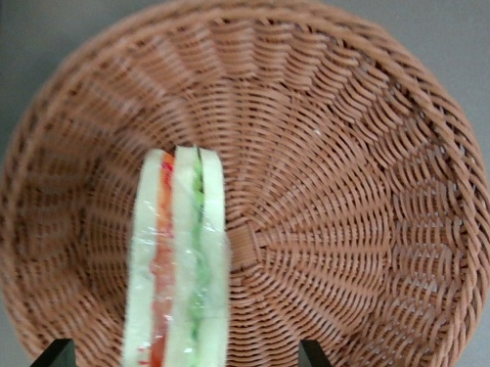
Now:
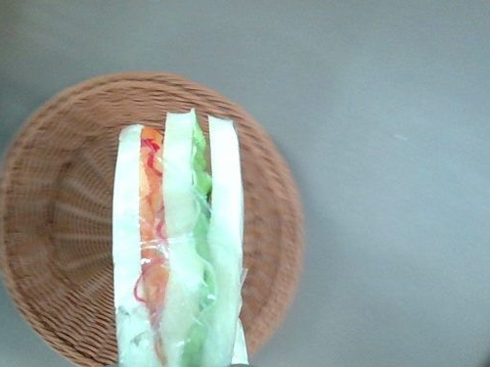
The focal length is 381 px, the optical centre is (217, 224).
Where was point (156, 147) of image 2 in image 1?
moved
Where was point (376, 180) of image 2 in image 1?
out of view
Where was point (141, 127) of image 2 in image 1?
moved
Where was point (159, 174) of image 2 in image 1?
moved
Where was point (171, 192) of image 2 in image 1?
moved
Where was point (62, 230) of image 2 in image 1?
[99, 204]
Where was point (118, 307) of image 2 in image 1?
moved
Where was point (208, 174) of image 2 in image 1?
moved
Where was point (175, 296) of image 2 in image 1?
moved
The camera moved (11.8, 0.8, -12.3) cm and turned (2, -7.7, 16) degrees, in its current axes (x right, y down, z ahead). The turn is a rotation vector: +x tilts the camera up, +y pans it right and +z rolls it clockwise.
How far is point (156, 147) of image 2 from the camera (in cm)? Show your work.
Match in image 1: it moved, so can't triangulate
Depth by eye ~ 14.3 cm
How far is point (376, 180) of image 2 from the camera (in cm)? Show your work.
Match in image 1: out of view, so can't triangulate
Depth by eye ~ 36.0 cm
